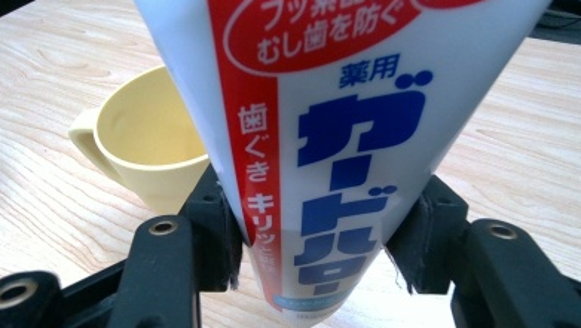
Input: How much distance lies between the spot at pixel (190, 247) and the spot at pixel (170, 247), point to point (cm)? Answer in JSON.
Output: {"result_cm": 0.4}
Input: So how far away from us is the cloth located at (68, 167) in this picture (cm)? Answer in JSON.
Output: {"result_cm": null}
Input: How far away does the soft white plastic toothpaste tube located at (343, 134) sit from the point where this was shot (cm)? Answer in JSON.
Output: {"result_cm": 5.2}
